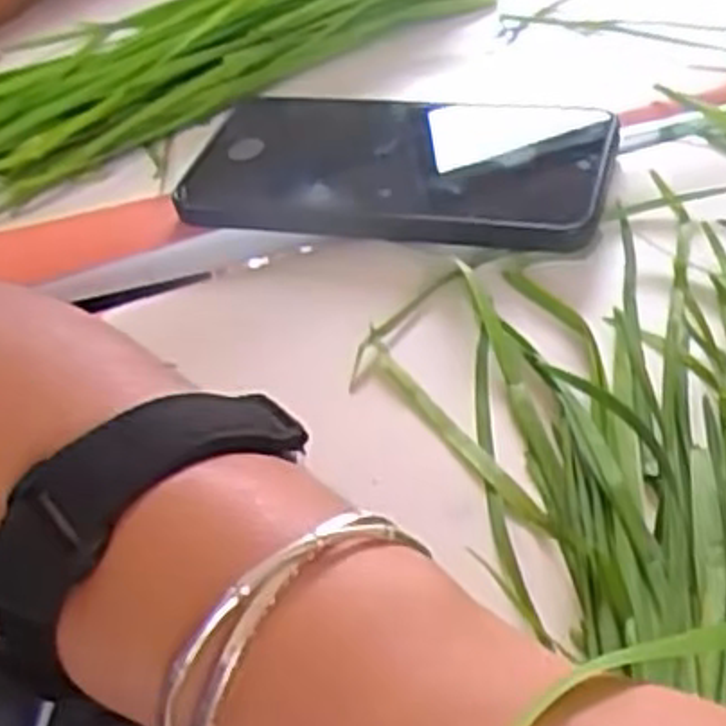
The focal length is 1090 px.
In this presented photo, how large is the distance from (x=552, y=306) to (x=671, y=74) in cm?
15.6

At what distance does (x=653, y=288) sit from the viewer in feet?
1.190

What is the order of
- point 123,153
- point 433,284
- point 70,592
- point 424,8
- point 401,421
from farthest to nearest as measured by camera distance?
point 424,8 → point 123,153 → point 433,284 → point 401,421 → point 70,592

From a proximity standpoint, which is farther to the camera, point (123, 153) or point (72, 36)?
point (72, 36)

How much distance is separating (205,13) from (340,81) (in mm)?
67

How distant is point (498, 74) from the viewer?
1.611ft

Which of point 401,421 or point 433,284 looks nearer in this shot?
point 401,421

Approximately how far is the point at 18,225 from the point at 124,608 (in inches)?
10.14

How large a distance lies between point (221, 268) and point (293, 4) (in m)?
0.153

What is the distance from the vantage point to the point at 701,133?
419 millimetres

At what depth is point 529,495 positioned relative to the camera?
1.027 feet

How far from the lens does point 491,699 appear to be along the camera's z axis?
0.191m

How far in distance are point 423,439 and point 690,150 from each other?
0.176 meters

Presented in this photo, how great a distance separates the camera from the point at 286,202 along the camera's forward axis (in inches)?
16.31

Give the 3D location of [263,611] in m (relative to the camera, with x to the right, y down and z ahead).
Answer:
(-0.018, 0.046, 0.208)

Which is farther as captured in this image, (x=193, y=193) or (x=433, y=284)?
(x=193, y=193)

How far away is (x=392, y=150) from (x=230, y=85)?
10.2 centimetres

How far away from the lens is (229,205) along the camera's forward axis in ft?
1.387

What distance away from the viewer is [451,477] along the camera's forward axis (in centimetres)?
32.2

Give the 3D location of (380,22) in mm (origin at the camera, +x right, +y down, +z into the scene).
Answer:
(8, -163, 514)

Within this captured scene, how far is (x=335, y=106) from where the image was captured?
1.476 ft

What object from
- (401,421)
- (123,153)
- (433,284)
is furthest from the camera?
(123,153)

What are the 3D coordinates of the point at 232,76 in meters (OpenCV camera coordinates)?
(-0.058, -0.129, 0.488)
